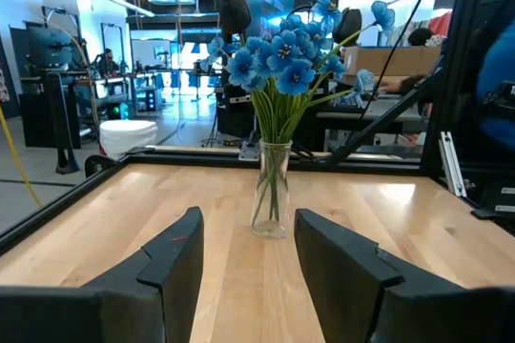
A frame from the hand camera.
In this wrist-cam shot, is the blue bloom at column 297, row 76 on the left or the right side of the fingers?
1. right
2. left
1
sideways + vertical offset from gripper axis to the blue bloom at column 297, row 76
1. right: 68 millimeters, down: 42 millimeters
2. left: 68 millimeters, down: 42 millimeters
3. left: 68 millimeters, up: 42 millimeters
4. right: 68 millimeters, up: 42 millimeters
4
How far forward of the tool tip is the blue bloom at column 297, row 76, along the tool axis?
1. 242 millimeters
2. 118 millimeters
1
